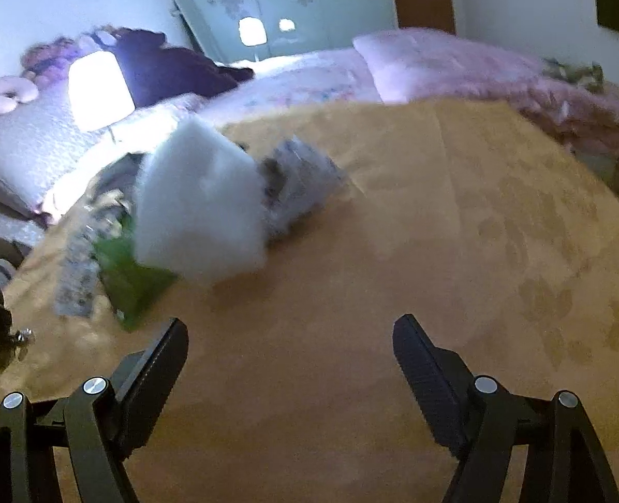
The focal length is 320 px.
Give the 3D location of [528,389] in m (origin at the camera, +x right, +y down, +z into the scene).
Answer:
(0.099, 0.063, 0.109)

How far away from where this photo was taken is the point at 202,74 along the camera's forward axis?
1.296 m

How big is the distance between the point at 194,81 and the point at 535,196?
1.507 meters

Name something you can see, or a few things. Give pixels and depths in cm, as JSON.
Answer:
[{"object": "foam block", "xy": [197, 204], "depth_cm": 14.4}, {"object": "green wrapper", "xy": [127, 273], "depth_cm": 16.5}]

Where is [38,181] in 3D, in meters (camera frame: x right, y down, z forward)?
(-0.883, -0.221, 0.743)

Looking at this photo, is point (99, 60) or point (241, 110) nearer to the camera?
point (99, 60)

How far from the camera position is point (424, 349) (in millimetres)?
89

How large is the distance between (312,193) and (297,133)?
171 mm

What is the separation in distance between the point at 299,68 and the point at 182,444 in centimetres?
175.6

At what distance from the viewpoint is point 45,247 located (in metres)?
0.254

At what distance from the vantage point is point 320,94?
97.8cm

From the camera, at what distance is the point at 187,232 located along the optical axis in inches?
5.57

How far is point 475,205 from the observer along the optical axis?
0.208 metres

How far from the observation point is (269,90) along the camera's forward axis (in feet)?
3.844

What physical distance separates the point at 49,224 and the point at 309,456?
99.4cm

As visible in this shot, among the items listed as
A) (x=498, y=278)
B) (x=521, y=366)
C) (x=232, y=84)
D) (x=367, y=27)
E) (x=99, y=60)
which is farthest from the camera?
(x=367, y=27)

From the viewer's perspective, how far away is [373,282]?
0.565ft

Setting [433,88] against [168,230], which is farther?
[433,88]
